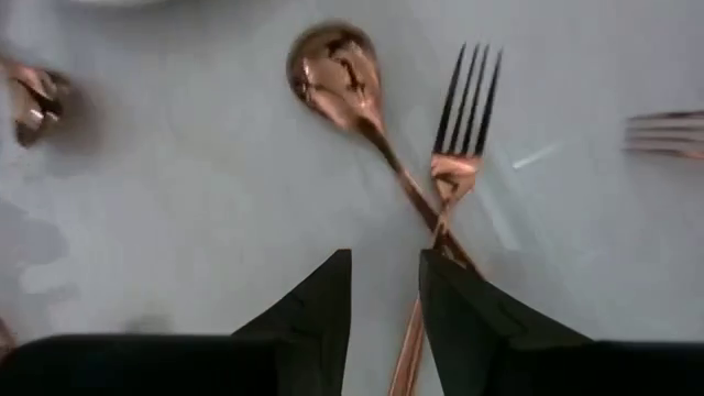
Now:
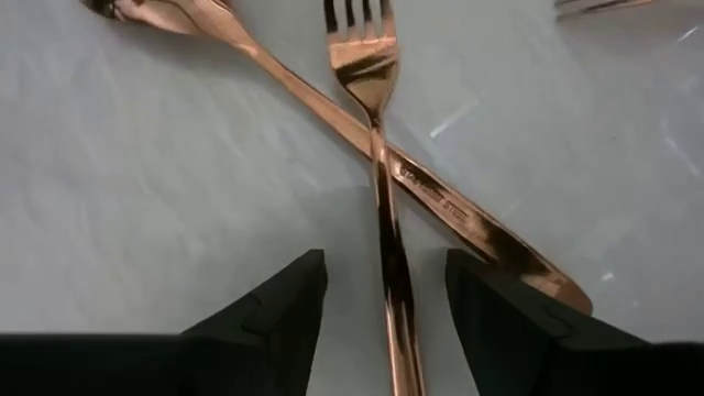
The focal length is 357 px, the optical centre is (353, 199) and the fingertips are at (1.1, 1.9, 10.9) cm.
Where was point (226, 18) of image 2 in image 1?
[374, 122]
